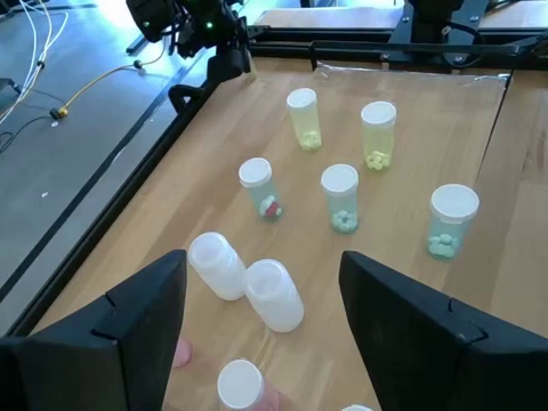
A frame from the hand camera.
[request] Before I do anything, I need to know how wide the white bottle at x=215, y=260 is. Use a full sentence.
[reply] For the white bottle at x=215, y=260, the width is 3.1cm.
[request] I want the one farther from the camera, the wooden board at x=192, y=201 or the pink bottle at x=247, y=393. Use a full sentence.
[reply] Between the wooden board at x=192, y=201 and the pink bottle at x=247, y=393, the greater distance from the camera belongs to the wooden board.
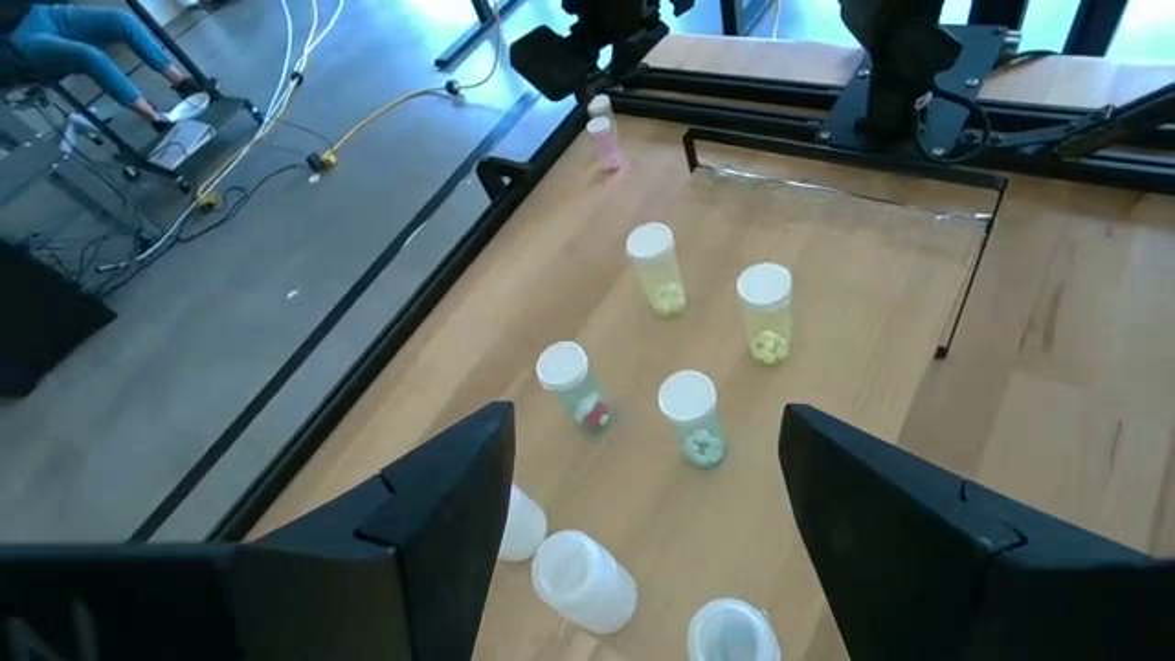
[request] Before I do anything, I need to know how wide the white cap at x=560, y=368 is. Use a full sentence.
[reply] For the white cap at x=560, y=368, the width is 2.7cm.
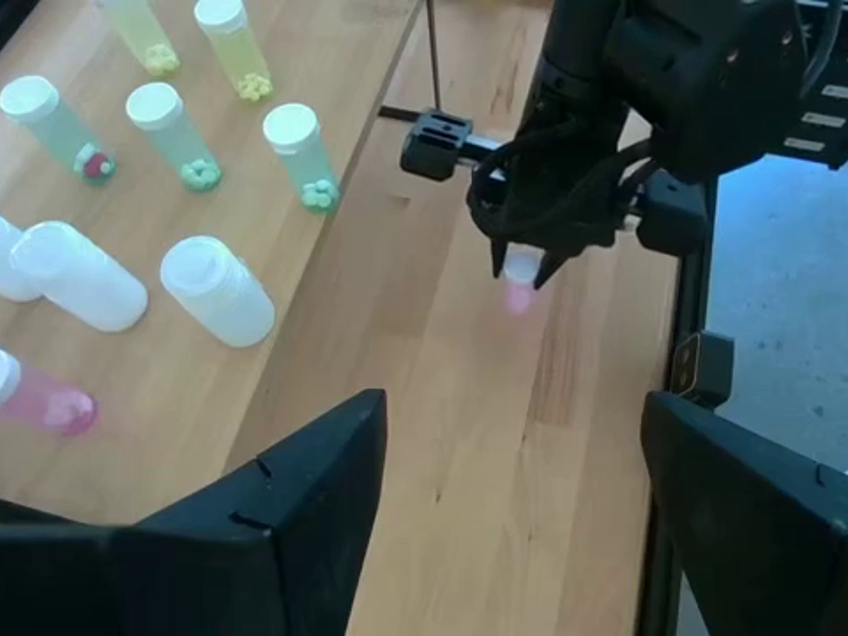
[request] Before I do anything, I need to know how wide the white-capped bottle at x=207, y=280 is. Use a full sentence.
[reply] For the white-capped bottle at x=207, y=280, the width is 3.1cm.
